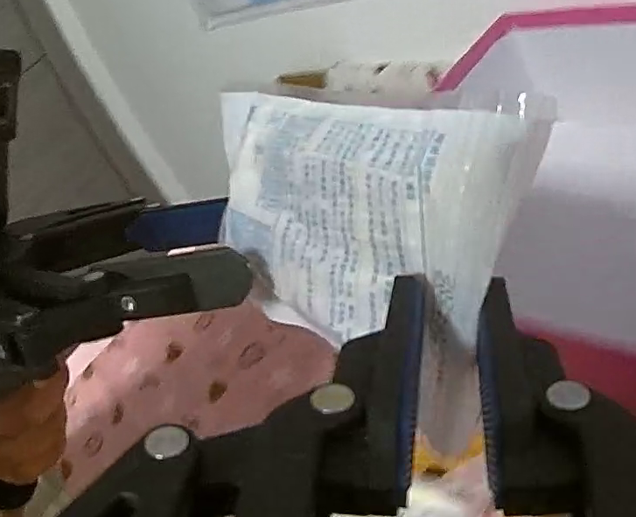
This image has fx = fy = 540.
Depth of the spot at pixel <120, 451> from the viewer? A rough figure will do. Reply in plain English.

The distance from the camera to the spot at pixel <120, 451> comes out to 16 inches.

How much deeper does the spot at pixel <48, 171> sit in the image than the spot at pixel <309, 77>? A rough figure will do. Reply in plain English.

Depth-wise, the spot at pixel <48, 171> exceeds the spot at pixel <309, 77> by 28 inches.

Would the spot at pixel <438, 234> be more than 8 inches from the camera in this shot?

no

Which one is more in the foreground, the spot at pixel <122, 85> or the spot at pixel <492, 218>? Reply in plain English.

Of the spot at pixel <122, 85> and the spot at pixel <492, 218>, nearest the camera position is the spot at pixel <492, 218>.

